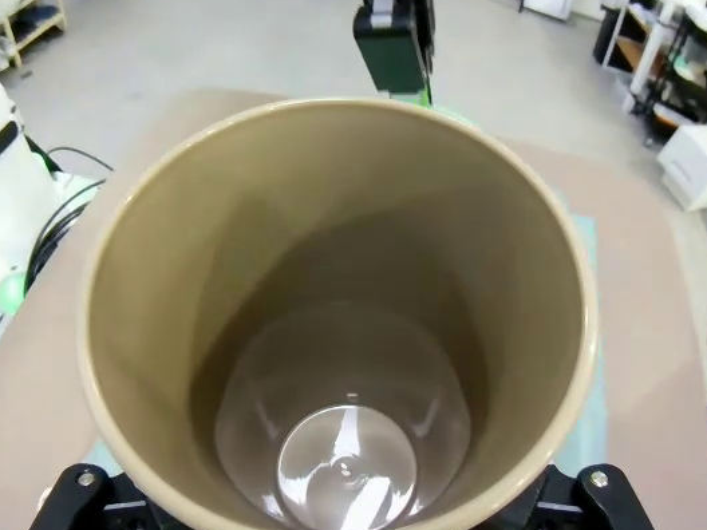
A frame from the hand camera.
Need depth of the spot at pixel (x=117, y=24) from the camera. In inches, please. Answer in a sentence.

Along the camera's viewing axis, the spot at pixel (x=117, y=24) is 98 inches out.

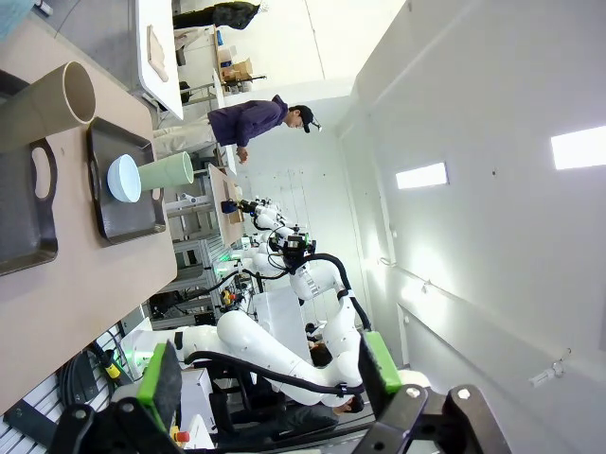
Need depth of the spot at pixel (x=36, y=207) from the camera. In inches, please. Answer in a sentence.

Along the camera's viewing axis, the spot at pixel (x=36, y=207) is 17 inches out.

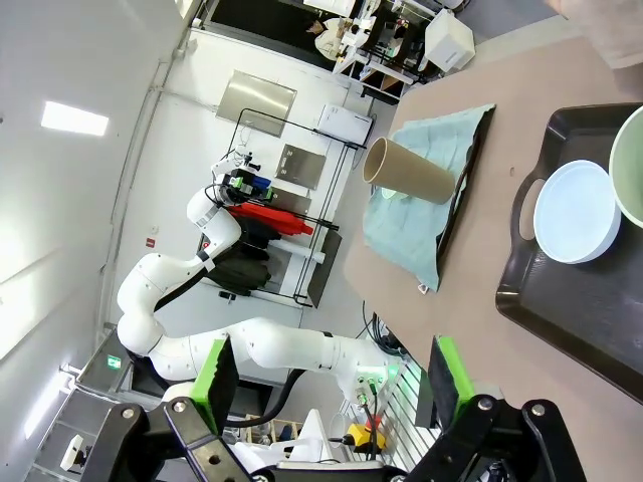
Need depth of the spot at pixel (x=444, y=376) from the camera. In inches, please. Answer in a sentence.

Along the camera's viewing axis, the spot at pixel (x=444, y=376) is 4 inches out.

